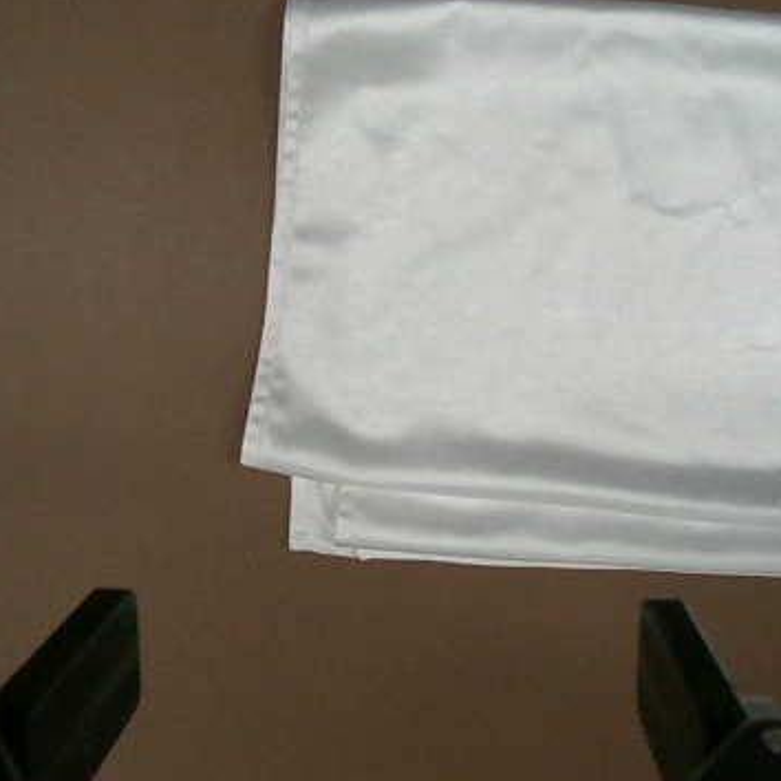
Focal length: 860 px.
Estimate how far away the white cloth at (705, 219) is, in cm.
54.7
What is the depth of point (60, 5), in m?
0.554
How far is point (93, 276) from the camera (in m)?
0.552
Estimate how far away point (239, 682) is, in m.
0.549
